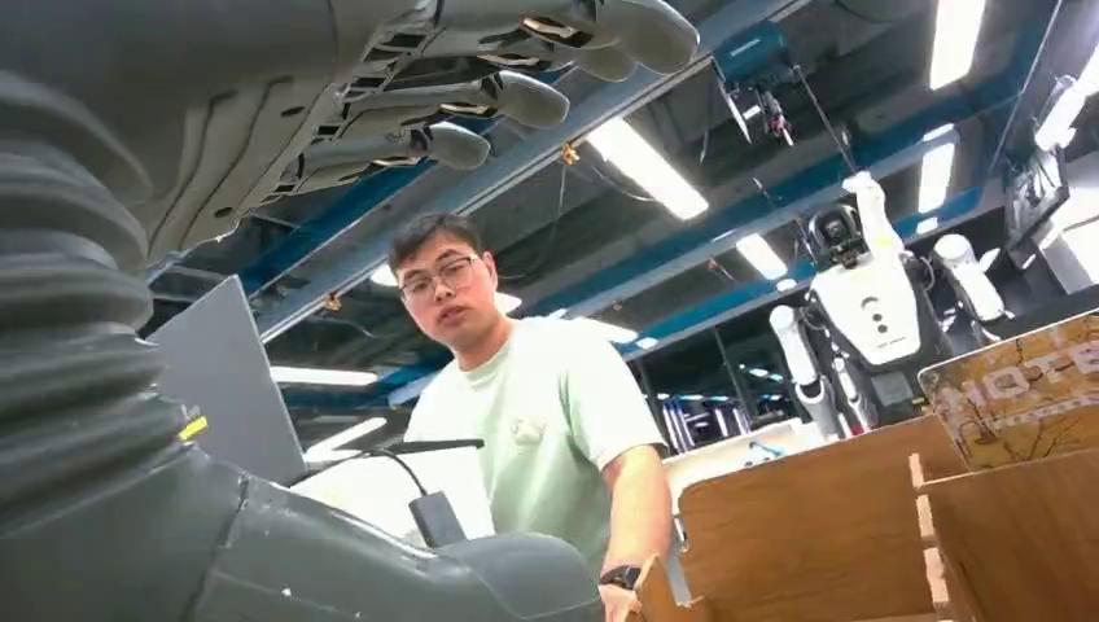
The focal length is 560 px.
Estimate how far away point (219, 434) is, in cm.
69.1
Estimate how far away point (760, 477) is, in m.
0.23
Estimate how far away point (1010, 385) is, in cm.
15.5
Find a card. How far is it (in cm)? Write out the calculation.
Position in the image: (1024, 390)
Edge pixels: (1006, 340), (1047, 452)
Span in the image = √((1047 - 1006)² + (452 - 340)²) = 119 px
Physical span ≈ 3.4 cm
Distance = focal length × physical span / span in the image = 560 × 3.4 / 119 = 16.0 cm
